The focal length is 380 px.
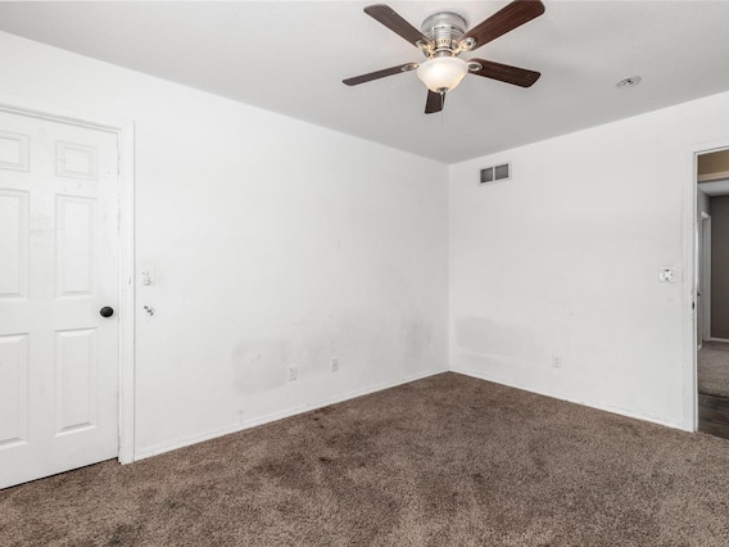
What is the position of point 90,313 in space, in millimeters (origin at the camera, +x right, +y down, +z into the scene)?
(-1735, 257, 2491)

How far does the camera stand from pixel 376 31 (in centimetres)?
201

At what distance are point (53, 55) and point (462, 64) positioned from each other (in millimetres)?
2364

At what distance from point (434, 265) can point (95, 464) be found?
3.43m

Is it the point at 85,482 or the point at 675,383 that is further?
the point at 675,383

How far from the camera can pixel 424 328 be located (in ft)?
14.0

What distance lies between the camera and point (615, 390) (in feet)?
10.5

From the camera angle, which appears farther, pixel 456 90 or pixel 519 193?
pixel 519 193

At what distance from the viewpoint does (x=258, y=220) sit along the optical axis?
3.08 m

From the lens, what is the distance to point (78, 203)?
8.00 feet

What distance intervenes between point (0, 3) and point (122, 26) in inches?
19.9

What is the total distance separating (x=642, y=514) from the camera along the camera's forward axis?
1.83 metres

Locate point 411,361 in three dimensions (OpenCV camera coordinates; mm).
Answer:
(525, 972, 4155)

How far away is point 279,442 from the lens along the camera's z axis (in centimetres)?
274

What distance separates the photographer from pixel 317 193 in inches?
135

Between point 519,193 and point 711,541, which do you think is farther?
point 519,193

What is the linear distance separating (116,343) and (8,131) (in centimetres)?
136

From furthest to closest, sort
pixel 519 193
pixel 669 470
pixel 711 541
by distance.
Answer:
1. pixel 519 193
2. pixel 669 470
3. pixel 711 541

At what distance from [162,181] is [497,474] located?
2880 millimetres

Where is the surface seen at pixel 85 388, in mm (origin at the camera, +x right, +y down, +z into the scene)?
(-1752, 724, 2470)

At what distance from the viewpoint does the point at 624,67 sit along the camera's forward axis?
2.30 metres

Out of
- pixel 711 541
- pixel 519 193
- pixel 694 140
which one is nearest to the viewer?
pixel 711 541

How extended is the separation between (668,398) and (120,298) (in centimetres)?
411
